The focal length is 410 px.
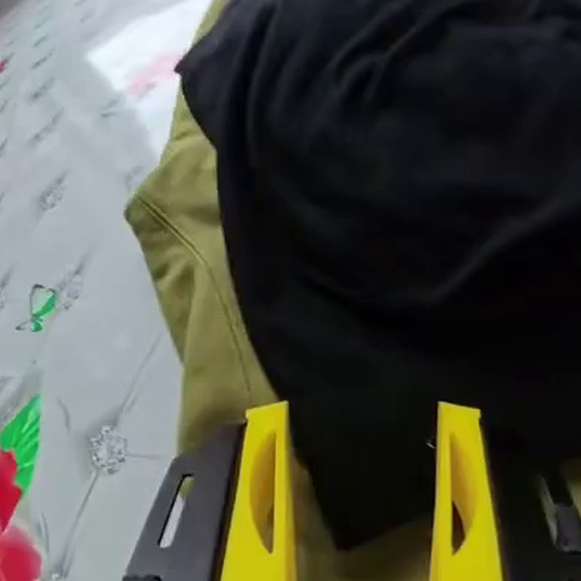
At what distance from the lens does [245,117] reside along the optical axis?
0.879 ft

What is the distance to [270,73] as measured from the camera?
264mm

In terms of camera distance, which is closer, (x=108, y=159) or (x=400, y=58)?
(x=400, y=58)

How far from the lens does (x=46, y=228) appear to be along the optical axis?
366 mm

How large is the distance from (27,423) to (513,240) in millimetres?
341

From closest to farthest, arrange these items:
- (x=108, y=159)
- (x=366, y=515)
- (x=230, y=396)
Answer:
(x=366, y=515) → (x=230, y=396) → (x=108, y=159)

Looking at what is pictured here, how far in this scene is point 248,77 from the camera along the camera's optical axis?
10.99 inches

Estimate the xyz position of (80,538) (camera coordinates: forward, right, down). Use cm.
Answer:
(22.3, -14.5, 15.1)

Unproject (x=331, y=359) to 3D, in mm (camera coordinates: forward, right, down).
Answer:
(190, 19, 31)

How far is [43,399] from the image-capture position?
0.281 metres

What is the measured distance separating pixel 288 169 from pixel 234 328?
96 mm

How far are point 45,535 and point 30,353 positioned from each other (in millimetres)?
144

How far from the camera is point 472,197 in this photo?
0.596 feet

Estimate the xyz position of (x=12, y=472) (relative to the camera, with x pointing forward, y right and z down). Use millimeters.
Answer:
(267, -223, 123)

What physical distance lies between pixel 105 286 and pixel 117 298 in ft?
0.062

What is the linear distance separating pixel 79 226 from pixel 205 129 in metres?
0.139

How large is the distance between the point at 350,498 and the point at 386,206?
137 mm

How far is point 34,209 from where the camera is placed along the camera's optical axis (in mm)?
391

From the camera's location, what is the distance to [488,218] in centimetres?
17.7

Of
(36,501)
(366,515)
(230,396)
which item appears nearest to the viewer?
(366,515)

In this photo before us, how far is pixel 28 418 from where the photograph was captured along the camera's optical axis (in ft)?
0.919

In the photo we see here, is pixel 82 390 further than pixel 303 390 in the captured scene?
Yes

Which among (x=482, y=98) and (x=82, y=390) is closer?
(x=482, y=98)
